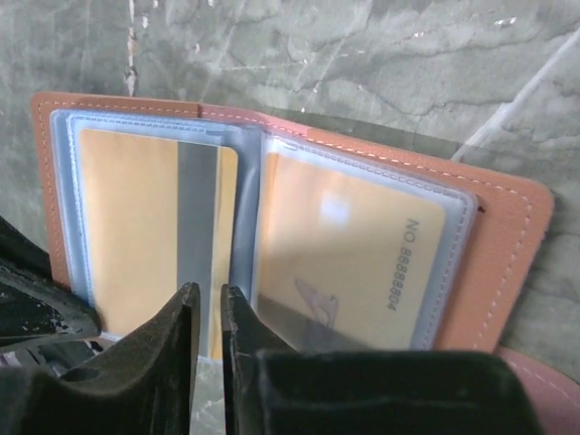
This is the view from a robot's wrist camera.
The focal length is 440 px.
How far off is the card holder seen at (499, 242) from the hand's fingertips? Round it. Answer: 0.09 meters
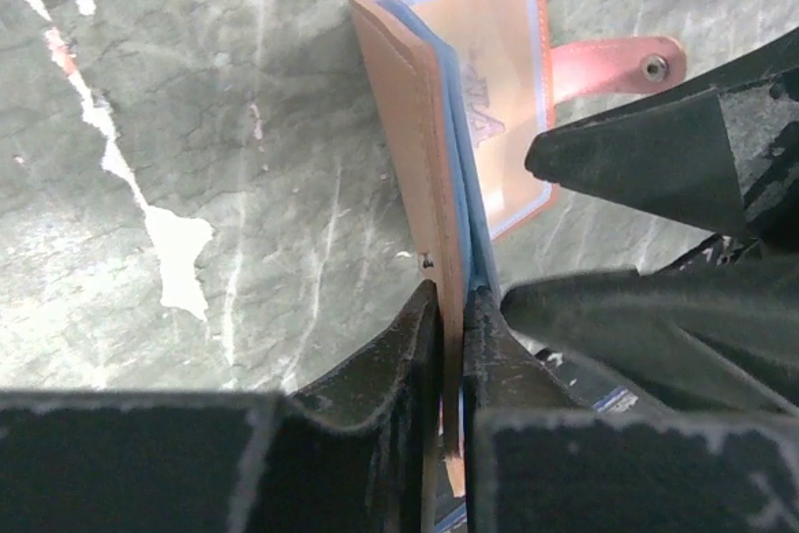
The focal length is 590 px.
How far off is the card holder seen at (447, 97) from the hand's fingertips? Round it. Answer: 0.05 meters
